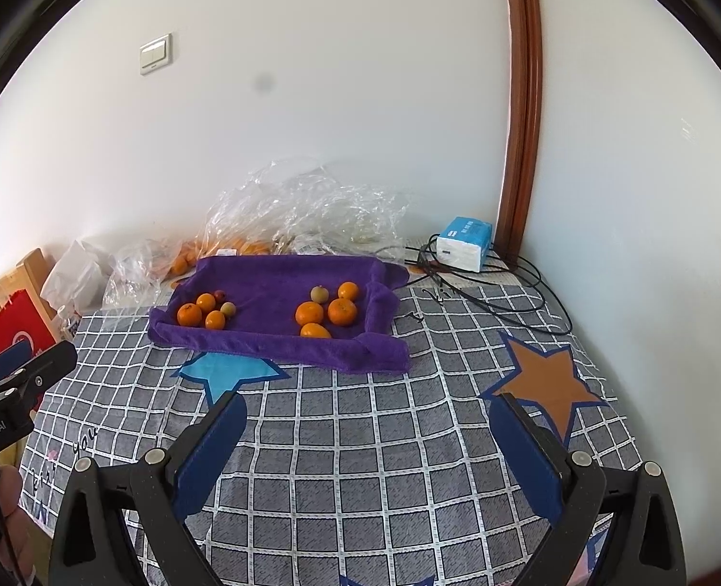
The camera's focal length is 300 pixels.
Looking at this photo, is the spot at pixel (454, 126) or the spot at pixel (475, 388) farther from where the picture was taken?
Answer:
spot at pixel (454, 126)
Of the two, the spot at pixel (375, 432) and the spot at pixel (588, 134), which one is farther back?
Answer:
spot at pixel (588, 134)
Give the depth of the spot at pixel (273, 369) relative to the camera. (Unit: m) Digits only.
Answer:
0.36
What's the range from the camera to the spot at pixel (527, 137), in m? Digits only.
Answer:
0.51
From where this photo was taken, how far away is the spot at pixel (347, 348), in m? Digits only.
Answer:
0.35
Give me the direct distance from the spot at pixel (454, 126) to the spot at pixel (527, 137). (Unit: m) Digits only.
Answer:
0.17
